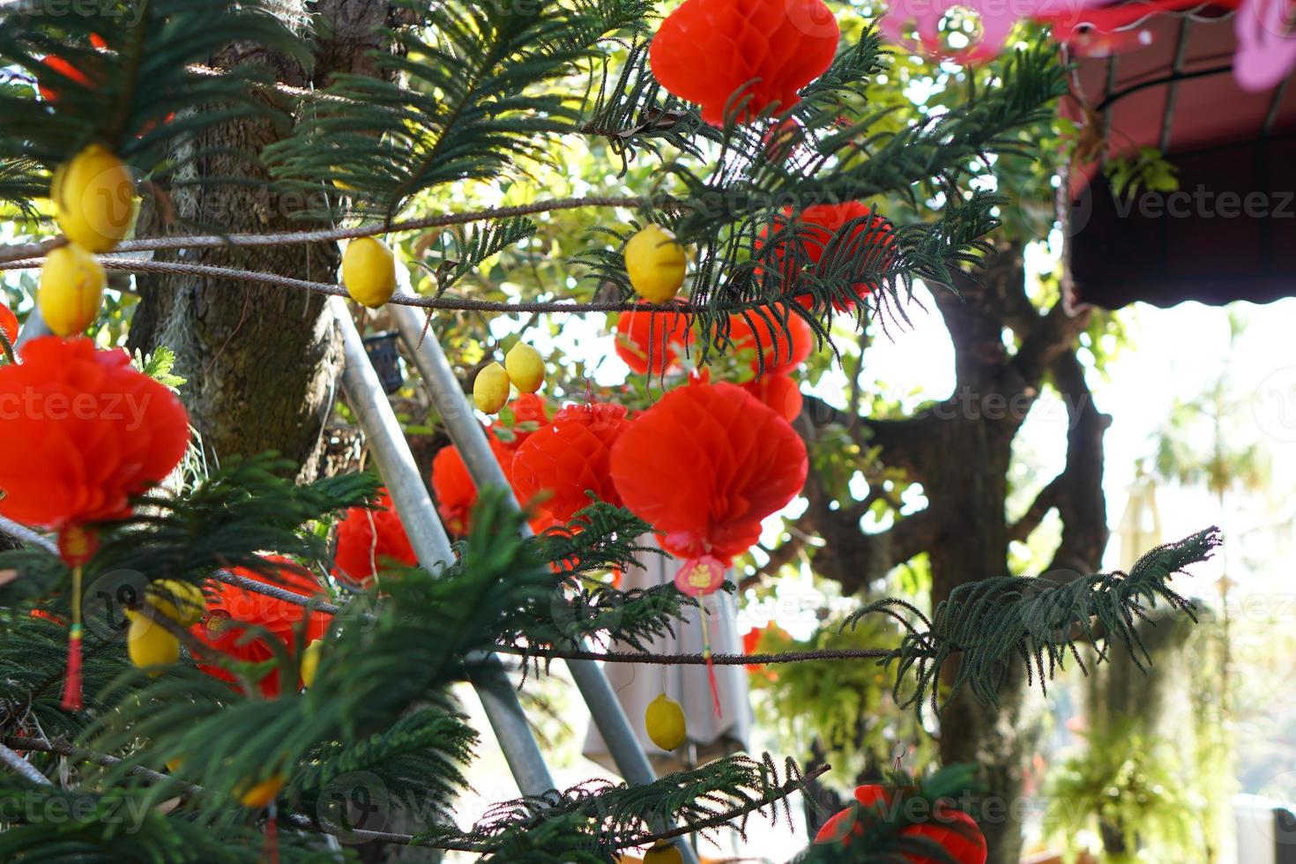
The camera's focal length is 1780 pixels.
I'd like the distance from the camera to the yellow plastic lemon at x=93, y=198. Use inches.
Approx. 63.5 in
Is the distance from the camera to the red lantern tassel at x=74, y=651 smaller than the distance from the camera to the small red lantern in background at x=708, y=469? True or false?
True
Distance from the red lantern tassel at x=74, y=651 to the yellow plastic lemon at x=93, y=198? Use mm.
Approx. 463 mm
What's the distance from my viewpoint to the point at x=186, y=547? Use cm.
Approx. 176.8 cm
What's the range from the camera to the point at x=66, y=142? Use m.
Approx. 1.620 m
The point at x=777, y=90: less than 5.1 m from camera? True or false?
True
